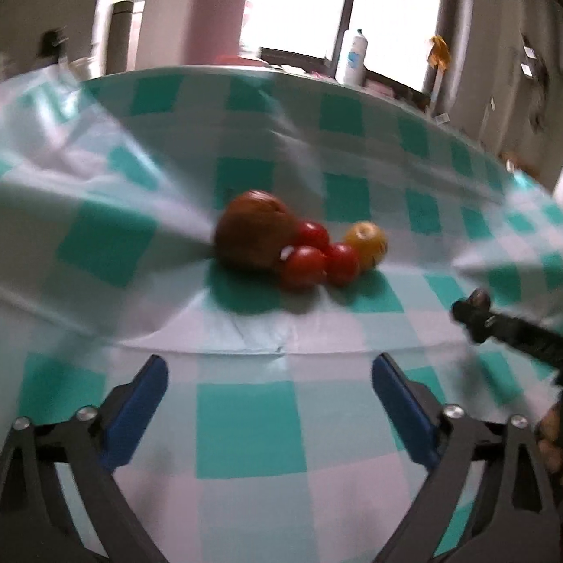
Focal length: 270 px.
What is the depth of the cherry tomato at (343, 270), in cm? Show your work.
True size ~ 3.7 cm
Opposite edges: (343, 243), (343, 286)
Size in the image = 286 - 243 = 43 px
Depth = focal length * true size / size in the image = 270 * 3.7 / 43 = 23.2 cm
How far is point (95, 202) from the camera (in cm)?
13.3
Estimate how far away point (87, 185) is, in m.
0.138
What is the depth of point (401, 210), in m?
0.286
